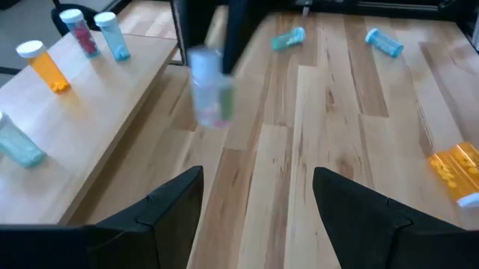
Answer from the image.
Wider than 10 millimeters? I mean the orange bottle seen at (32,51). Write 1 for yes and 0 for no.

1

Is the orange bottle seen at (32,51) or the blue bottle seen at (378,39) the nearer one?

The orange bottle

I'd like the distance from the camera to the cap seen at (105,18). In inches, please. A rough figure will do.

13 inches

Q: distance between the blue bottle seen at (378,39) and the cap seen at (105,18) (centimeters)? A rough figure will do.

44 centimeters

